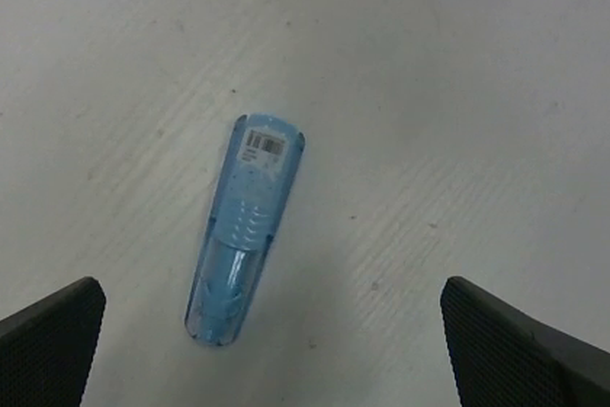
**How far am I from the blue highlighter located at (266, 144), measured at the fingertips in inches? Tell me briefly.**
It's 3 inches.

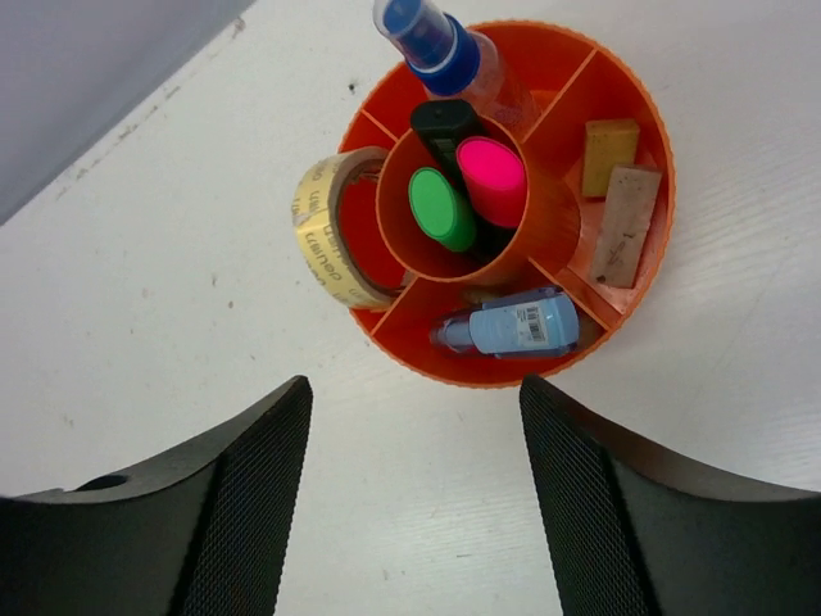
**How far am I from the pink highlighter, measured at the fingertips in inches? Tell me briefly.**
It's 3 inches.

